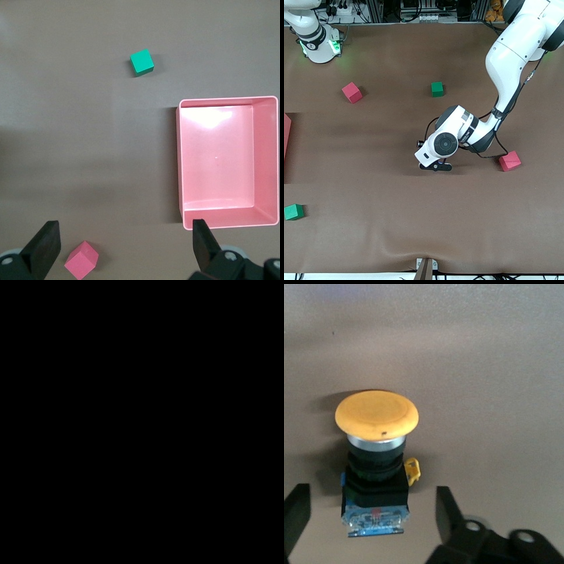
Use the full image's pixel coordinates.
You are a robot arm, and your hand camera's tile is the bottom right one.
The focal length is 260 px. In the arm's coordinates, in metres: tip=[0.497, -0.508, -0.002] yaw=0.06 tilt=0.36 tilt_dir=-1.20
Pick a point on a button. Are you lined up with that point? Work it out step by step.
Button: pixel (376, 466)
Spot straight below the gripper: (373, 504)
Error right in the image: about 0.003 m
Error up in the image: about 0.045 m
Image right, in the arm's axes = (cos(yaw), sin(yaw)) = (cos(0.06), sin(0.06)) = (0.998, 0.060)
Image up, in the arm's axes = (-sin(yaw), cos(yaw)) = (-0.060, 0.998)
Move = error right * image right + error up * image up = 0.003 * (0.998, 0.060) + 0.045 * (-0.060, 0.998) = (0.000, 0.045) m
New position = tip + move = (0.497, -0.508) + (0.000, 0.045) = (0.497, -0.463) m
Distance to move = sqrt(0.000^2 + 0.045^2) = 0.045 m
Lined up (within 0.02 m)? 0.045 >= 0.02, so no
